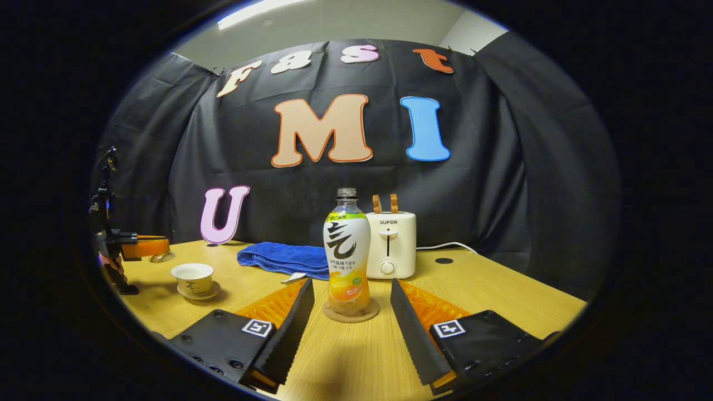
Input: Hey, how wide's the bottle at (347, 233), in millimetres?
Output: about 55 mm
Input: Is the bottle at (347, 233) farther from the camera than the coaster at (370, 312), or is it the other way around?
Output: the coaster
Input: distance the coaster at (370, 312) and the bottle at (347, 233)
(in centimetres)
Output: about 16.8 cm
